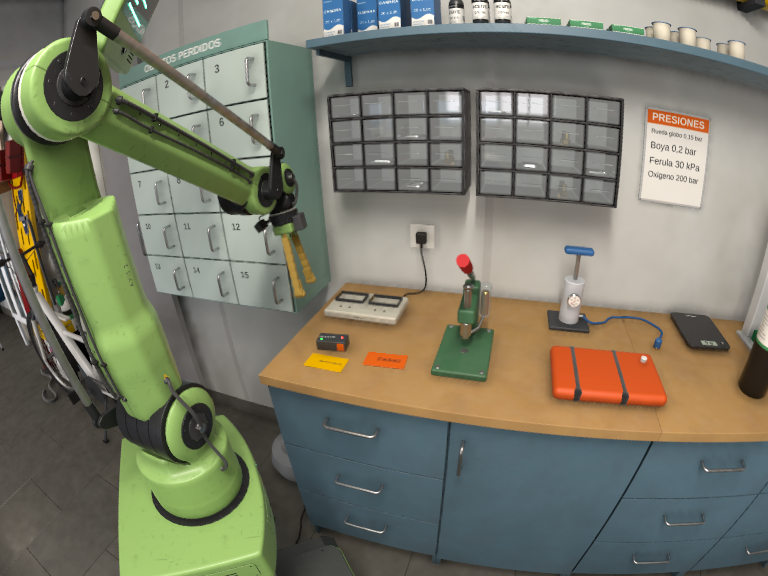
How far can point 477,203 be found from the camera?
3.986ft

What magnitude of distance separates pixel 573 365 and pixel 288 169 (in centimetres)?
82.0

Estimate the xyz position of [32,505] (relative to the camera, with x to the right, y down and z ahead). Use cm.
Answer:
(-185.9, 115.0, 126.2)

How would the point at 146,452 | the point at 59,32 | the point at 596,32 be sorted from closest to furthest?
1. the point at 146,452
2. the point at 596,32
3. the point at 59,32

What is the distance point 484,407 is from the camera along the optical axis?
83.9cm

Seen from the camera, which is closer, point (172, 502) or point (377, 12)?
point (172, 502)

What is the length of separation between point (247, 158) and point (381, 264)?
59.8 cm

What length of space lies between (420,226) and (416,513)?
929mm

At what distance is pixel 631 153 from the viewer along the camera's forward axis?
0.984 metres

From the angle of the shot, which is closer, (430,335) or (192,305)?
(430,335)

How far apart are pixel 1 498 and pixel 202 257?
1977 mm

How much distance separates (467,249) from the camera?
1291mm

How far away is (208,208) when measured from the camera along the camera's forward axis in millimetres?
1210

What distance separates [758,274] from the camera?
0.949 metres

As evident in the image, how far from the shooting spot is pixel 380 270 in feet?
4.688

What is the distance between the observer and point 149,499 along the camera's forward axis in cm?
57.6

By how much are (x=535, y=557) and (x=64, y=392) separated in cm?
304.1

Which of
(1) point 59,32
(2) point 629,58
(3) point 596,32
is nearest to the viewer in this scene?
(3) point 596,32

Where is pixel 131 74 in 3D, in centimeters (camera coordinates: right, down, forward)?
(-92.7, -78.4, 109.3)

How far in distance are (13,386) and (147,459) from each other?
123.01 inches

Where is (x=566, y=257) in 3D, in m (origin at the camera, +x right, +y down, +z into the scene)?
(0.594, -0.099, 1.190)

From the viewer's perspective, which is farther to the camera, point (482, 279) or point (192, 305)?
point (192, 305)

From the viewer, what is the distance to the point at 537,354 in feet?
3.298
